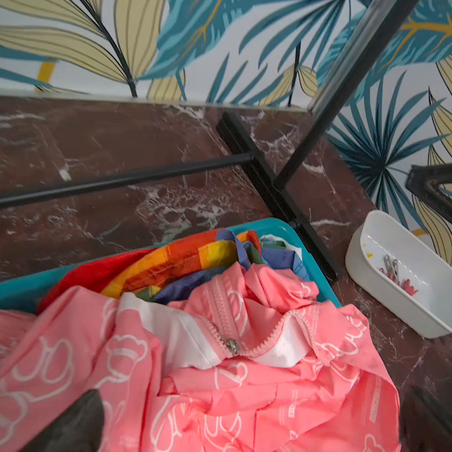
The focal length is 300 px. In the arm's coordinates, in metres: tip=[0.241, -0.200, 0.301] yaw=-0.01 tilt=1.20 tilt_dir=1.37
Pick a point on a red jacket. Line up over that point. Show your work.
Red jacket: at (83, 277)
Going straight down, the gripper lands at: (152, 446)
Error right in the picture ~ -0.077 m
Error up in the picture ~ 0.113 m
Picture right, in the arm's axes = (cos(yaw), sin(yaw)) = (cos(-0.01), sin(-0.01)) = (1.000, -0.010)
Picture up, in the arm's axes = (-sin(yaw), cos(yaw)) = (0.010, 1.000)
Move = error right * picture right + error up * picture up = -0.077 * (1.000, -0.010) + 0.113 * (0.010, 1.000) = (-0.076, 0.114) m
New position = tip + move = (0.241, -0.200) + (-0.076, 0.114) = (0.165, -0.086) m
Distance to move = sqrt((-0.076)**2 + 0.114**2) = 0.137 m
Lined up before the move (within 0.02 m)? 0.137 >= 0.02, so no
